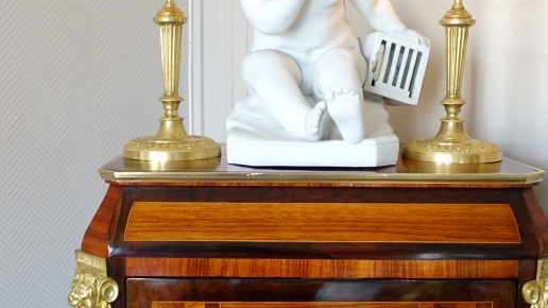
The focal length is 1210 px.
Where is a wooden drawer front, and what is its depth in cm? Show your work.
Location: (322, 223)
Endpoints: (127, 220), (516, 223)
Size in pixels = √((516 − 127)² + (223 − 220)²) = 389 px
Real size ≈ 47.7 cm
Depth = focal length × real size / size in pixels = 1210 × 47.7 / 389 = 148.4 cm
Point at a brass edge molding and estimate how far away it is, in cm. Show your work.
Location: (315, 175)
Endpoints: (102, 175), (542, 178)
Size in pixels = √((542 − 102)² + (178 − 175)²) = 440 px
Real size ≈ 54.6 cm
Depth = focal length × real size / size in pixels = 1210 × 54.6 / 440 = 150.2 cm
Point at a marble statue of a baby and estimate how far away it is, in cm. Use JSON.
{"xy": [305, 0], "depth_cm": 164.7}
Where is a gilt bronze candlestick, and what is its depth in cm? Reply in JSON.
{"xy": [456, 53], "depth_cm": 163.6}
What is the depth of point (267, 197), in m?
1.490
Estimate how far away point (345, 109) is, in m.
1.533
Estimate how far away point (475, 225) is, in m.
1.486
